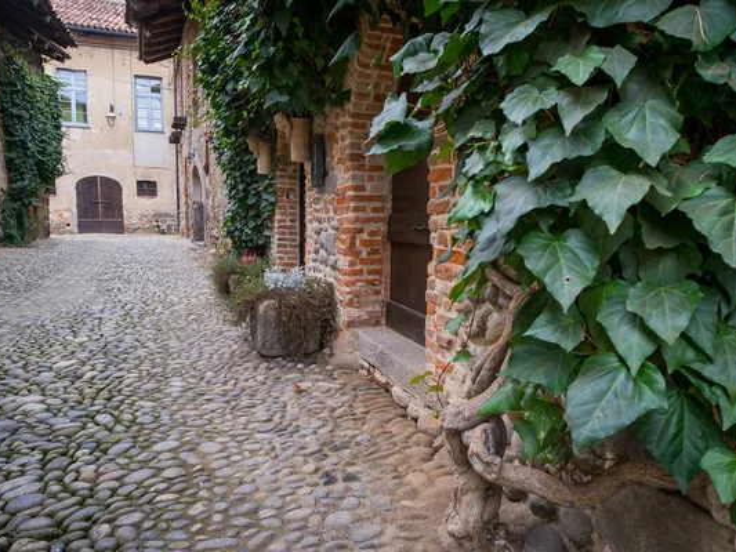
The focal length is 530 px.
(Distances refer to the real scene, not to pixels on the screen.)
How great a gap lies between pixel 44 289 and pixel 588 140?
7.17 m

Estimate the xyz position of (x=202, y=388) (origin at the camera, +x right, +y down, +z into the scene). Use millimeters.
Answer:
(-1088, 738, 3436)

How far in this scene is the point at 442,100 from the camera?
5.79 ft

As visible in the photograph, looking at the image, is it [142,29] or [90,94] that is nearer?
[142,29]

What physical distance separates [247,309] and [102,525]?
2389 mm

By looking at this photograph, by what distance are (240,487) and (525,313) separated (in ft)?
5.04

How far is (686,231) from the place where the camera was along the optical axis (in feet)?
3.70

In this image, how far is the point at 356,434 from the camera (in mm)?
2763

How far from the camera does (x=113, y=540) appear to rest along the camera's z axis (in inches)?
74.0

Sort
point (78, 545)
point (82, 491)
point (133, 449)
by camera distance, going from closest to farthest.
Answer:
1. point (78, 545)
2. point (82, 491)
3. point (133, 449)

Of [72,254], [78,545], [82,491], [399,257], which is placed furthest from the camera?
[72,254]

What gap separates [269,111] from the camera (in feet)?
15.4

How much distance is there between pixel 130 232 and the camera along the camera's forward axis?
20436mm

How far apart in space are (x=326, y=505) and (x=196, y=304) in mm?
4334

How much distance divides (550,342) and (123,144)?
71.7ft

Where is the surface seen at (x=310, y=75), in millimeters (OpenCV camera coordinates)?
(-421, -1452, 3808)

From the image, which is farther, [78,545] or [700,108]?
[78,545]

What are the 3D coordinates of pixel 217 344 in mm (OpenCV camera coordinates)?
(-1262, 573, 4392)

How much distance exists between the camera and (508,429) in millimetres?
2007

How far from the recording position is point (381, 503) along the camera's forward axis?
83.9 inches

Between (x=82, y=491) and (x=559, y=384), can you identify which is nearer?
(x=559, y=384)

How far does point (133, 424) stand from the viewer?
286 centimetres

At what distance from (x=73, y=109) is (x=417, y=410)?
21533 millimetres
